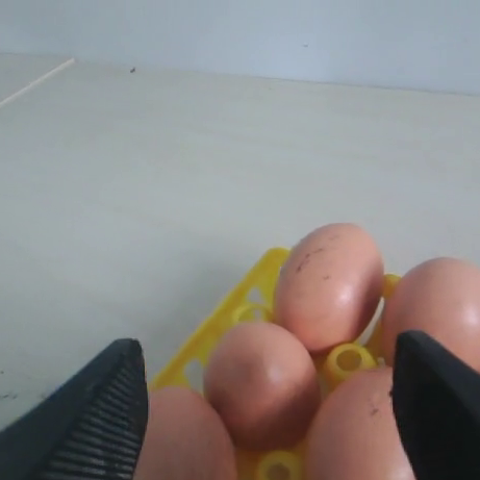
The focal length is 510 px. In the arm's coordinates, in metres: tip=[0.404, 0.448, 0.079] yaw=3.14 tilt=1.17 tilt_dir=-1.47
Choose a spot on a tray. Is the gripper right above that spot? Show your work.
Tray: pixel (244, 302)
Where the gripper would land: (298, 454)
Error right in the picture ≈ -0.027 m
Error up in the picture ≈ 0.088 m
Picture right, in the arm's axes = (cos(yaw), sin(yaw)) = (cos(3.14), sin(3.14)) = (-1.000, 0.002)
Picture up, in the arm's axes = (-sin(yaw), cos(yaw)) = (-0.002, -1.000)
Move = error right × picture right + error up × picture up = -0.027 × (-1.000, 0.002) + 0.088 × (-0.002, -1.000) = (0.027, -0.088) m
Goal = tip + move = (0.404, 0.448) + (0.027, -0.088) = (0.431, 0.360) m
Length of the move = √(0.027² + (-0.088)²) = 0.092 m
Lined up (within 0.02 m)? 0.092 ≥ 0.02, so no
